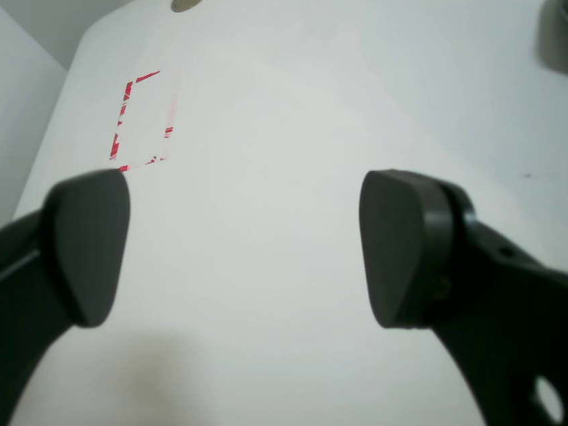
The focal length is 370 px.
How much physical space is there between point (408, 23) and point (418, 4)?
23mm

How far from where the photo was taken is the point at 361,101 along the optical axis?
0.306 m

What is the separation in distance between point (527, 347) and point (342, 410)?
0.163m

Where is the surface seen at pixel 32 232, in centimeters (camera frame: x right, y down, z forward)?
(-5.2, 0.4, 7.1)

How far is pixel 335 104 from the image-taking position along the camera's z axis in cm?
31.5

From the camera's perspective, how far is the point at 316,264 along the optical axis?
0.252 m

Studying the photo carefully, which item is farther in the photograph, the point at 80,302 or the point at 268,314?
the point at 268,314

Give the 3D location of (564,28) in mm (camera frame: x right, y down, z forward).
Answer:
(192, -127, 267)

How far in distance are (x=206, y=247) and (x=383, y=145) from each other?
0.158m

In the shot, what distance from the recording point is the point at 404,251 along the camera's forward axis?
0.081 m

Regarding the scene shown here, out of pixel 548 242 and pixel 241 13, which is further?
pixel 241 13

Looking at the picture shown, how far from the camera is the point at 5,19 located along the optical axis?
695mm

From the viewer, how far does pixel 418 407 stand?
0.630ft

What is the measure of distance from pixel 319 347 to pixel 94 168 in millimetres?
331

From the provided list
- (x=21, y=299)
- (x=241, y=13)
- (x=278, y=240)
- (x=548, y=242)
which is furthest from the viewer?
(x=241, y=13)

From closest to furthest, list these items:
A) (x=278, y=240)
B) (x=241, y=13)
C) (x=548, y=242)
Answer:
(x=548, y=242) < (x=278, y=240) < (x=241, y=13)

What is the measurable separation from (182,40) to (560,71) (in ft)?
1.321

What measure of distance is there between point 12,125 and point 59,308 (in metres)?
0.779

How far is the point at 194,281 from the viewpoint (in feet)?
0.933

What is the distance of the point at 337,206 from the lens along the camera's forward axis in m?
0.267

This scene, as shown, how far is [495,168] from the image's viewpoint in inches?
9.39

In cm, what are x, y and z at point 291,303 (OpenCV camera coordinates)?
(0.4, 6.0, 24.6)
